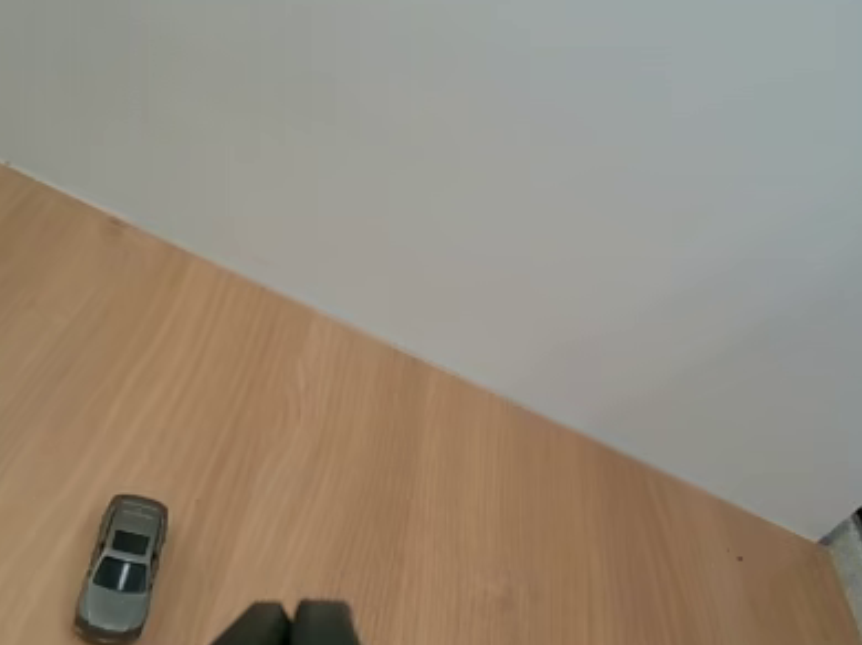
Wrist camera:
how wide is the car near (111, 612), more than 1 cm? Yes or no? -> yes
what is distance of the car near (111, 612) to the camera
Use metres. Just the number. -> 0.326
